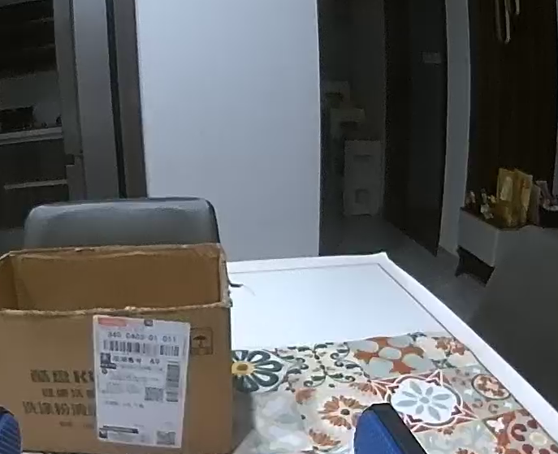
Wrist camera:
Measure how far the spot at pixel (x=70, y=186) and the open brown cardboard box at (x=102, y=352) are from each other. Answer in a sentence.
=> The actual distance between the spot at pixel (x=70, y=186) and the open brown cardboard box at (x=102, y=352) is close to 160 cm.
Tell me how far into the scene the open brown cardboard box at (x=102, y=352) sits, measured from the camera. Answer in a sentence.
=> The camera's distance to the open brown cardboard box at (x=102, y=352) comes out to 35 cm.
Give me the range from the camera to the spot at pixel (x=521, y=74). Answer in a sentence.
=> The scene depth at the spot at pixel (x=521, y=74) is 250 cm.
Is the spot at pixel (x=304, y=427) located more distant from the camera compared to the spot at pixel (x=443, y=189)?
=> Nope.
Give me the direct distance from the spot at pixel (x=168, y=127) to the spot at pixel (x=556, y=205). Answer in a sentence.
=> The segment joining the spot at pixel (x=168, y=127) and the spot at pixel (x=556, y=205) has a length of 212 cm.
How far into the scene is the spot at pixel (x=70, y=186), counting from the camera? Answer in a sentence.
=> Along the camera's viewing axis, the spot at pixel (x=70, y=186) is 179 cm out.
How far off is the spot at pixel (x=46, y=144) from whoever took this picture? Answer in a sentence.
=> The image puts the spot at pixel (x=46, y=144) at a depth of 321 cm.
